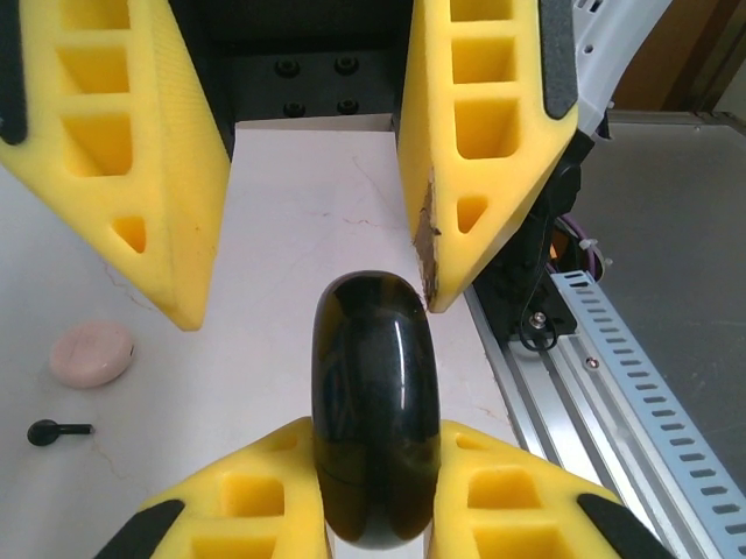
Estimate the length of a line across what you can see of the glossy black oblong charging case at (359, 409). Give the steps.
True size: about 1.9 cm
Edges: (312, 409), (438, 409)
Apparent size = 438 - 312 = 126 px
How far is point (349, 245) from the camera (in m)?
0.43
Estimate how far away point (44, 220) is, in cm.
41.5
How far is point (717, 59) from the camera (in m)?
0.80
